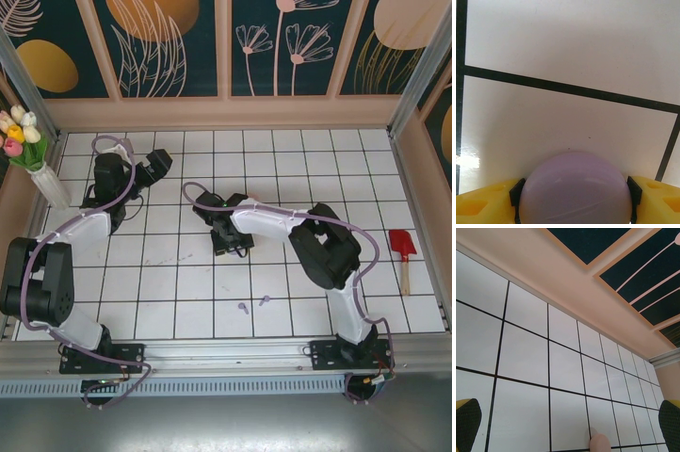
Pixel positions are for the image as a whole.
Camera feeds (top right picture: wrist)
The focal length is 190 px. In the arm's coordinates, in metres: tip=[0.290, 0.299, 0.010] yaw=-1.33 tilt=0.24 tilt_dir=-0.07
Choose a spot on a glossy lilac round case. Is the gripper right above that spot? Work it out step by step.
Glossy lilac round case: pixel (575, 206)
Where the gripper would land: (574, 187)
Offset right in the picture ≈ 0.000 m
Offset up in the picture ≈ 0.002 m
Picture right, in the arm's axes = (cos(yaw), sin(yaw)) = (cos(-1.33), sin(-1.33)) = (0.238, -0.971)
Picture up, in the arm's axes = (-sin(yaw), cos(yaw)) = (0.971, 0.238)
Move = offset right × picture right + offset up × picture up = 0.000 × (0.238, -0.971) + 0.002 × (0.971, 0.238) = (0.002, 0.000) m
Target = tip + move = (0.290, 0.299) + (0.002, 0.000) = (0.292, 0.299) m
Distance to move = √(0.002² + 0.000²) = 0.002 m
Lined up (within 0.02 m)? 0.002 < 0.02, so yes
